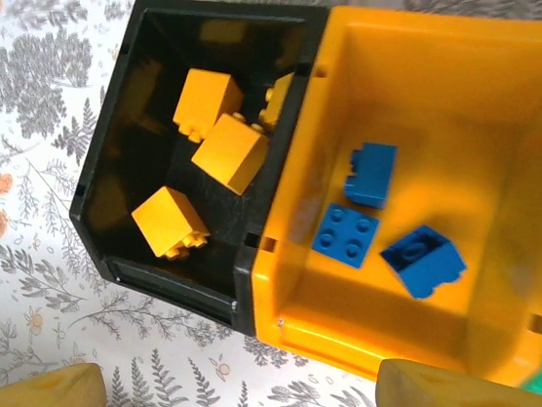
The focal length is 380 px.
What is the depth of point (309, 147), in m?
0.18
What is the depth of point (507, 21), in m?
0.16
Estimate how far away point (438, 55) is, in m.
0.18
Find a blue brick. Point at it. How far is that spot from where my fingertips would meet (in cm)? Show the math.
Where the fingertips would meet: pixel (240, 379), depth ≈ 9.3 cm
Blue brick: pixel (346, 231), depth ≈ 22.6 cm
Forward = object depth - fingertip depth = 22.6 - 9.3 = 13.3 cm
Right of the fingertips ≈ 6.5 cm
Down from the fingertips ≈ -3.7 cm
Distance = sqrt(forward^2 + right^2 + down^2) = sqrt(13.3^2 + 6.5^2 + (-3.7)^2) = 15.3 cm
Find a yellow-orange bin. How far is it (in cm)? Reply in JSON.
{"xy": [445, 88], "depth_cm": 20.7}
